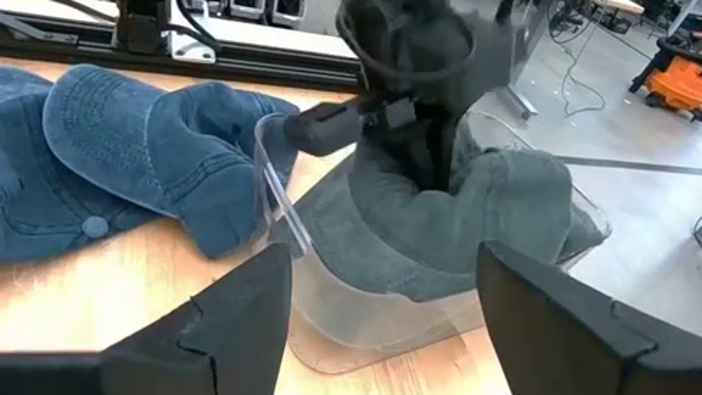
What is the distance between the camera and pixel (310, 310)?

29.3cm

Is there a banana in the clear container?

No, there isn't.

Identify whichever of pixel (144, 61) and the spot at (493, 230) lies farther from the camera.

pixel (144, 61)

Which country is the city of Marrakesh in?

Morocco

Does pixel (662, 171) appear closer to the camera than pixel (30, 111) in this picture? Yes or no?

no

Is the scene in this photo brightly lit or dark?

The scene is brightly lit.

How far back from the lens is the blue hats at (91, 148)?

34.4cm

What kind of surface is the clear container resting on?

It is resting on a light wooden-looking tabletop.

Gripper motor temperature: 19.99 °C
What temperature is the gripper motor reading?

The gripper motor temperature reads 19.99 °C.

